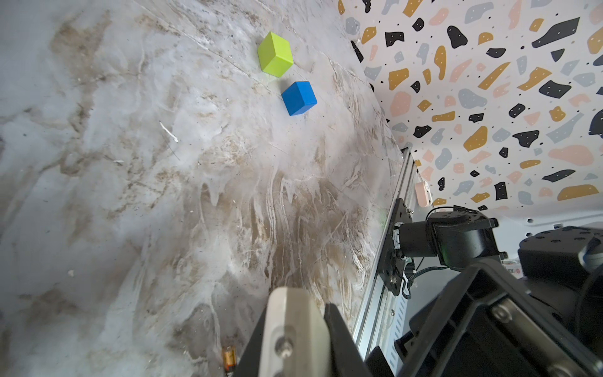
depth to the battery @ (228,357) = 6.7 inches
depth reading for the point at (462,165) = 23.5 inches
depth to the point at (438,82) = 20.4 inches
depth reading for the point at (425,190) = 22.2 inches
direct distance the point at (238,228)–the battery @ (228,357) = 3.8 inches
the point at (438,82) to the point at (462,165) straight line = 9.0 inches
